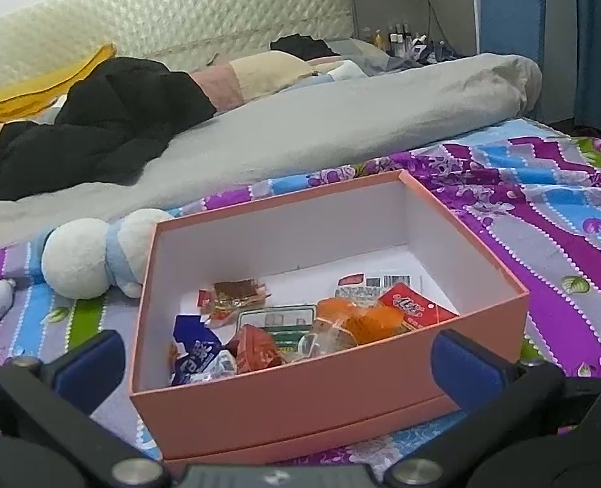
Operator: Please tell me the depth of the spot at (433, 250) as seen from the camera.
Robot: 22.9 inches
Operator: how far between the spot at (433, 250) and the spot at (574, 266)
Robot: 7.8 inches
Operator: Which sits further from the lens, the spot at (11, 92) or the spot at (85, 114)?
Robot: The spot at (11, 92)
Operator: depth from camera for the spot at (107, 273)
Robot: 25.5 inches
Operator: Where along the depth axis is the spot at (505, 24), counting from the camera?
Robot: 67.2 inches
Operator: Estimate the camera's range to the spot at (221, 32).
Robot: 77.0 inches
